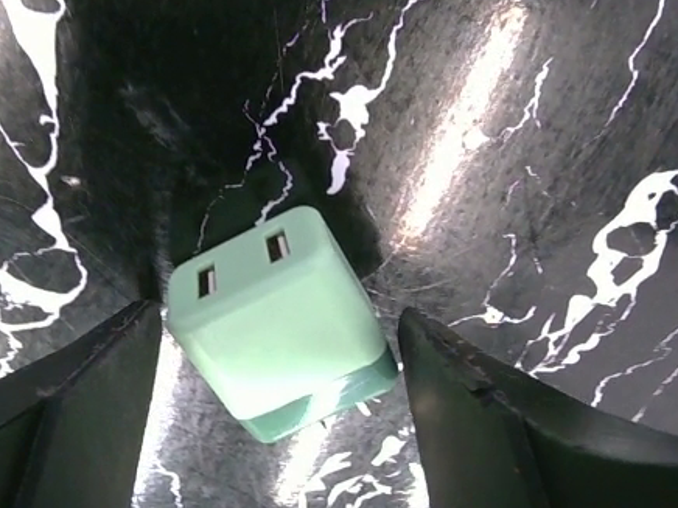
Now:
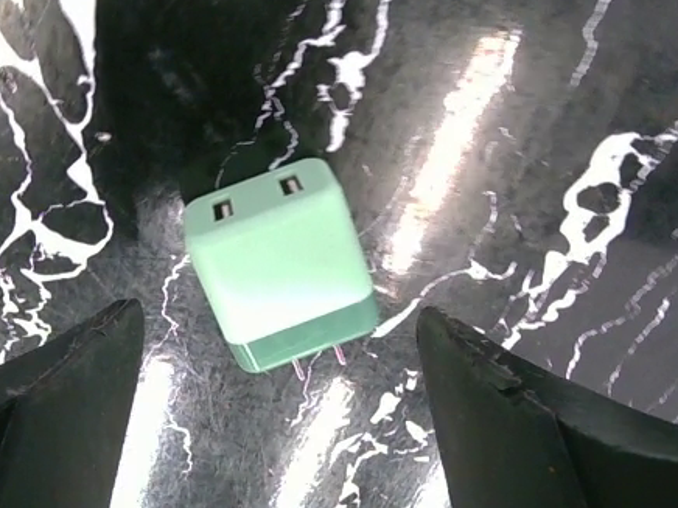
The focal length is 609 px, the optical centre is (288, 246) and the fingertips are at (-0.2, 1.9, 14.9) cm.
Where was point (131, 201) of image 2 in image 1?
[106, 248]
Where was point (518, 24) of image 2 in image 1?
[549, 52]
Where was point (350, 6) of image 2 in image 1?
[354, 35]
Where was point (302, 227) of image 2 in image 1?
[292, 298]
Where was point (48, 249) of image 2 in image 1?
[16, 298]
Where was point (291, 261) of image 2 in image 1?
[282, 330]
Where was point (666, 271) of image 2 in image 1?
out of view
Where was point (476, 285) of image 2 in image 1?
[491, 329]
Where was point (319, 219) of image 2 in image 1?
[311, 288]
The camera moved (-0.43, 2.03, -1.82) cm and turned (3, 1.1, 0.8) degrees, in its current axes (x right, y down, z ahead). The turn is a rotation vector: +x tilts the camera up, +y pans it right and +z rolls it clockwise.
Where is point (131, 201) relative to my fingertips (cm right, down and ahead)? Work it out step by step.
Match in image 1: (106, 248)
Lens distortion: small
Without the rotation = (106, 248) rotated by (-3, -1.1, -0.8) degrees = (93, 283)
Parallax in y = 283 - 201 = 82 px
Pixels from centre = 283 - 246 = 37 px
Depth = (focal length * move down - pixels from centre * move ahead) / parallax = (609 * 2.03 - 37 * (-1.82)) / 82 = (1236.27 - (-67.34)) / 82 = 1303.61 / 82 = 15.9 cm
Right of the camera = (x - centre x) * depth / focal length = (131 - 288) * 15.9 / 609 = -4.1 cm
Down from the camera = (y - centre y) * depth / focal length = (201 - 246) * 15.9 / 609 = -1.2 cm
From the fingertips = (right, down, depth) - fingertips = (-4.1, -1.2, 15.9) - (-0.2, 1.9, 14.9) = (-3.9, -3.1, 1.0) cm
Would the fingertips close on that exact spot? no
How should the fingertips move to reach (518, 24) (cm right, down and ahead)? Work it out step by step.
Match in image 1: (549, 52)
Lens distortion: small
Without the rotation = (549, 52) rotated by (-3, -1.1, -0.8) degrees = (529, 85)
Parallax in y = 85 - 24 = 61 px
Pixels from centre = 85 - 246 = -161 px
Depth = (focal length * move down - pixels from centre * move ahead) / parallax = (609 * 2.03 - (-161) * (-1.82)) / 61 = (1236.27 - 293.02) / 61 = 943.25 / 61 = 15.5 cm
Right of the camera = (x - centre x) * depth / focal length = (518 - 288) * 15.5 / 609 = 5.9 cm
Down from the camera = (y - centre y) * depth / focal length = (24 - 246) * 15.5 / 609 = -5.7 cm
From the fingertips = (right, down, depth) - fingertips = (5.9, -5.7, 15.5) - (-0.2, 1.9, 14.9) = (6.1, -7.6, 0.6) cm
Would the fingertips close on that exact spot? no
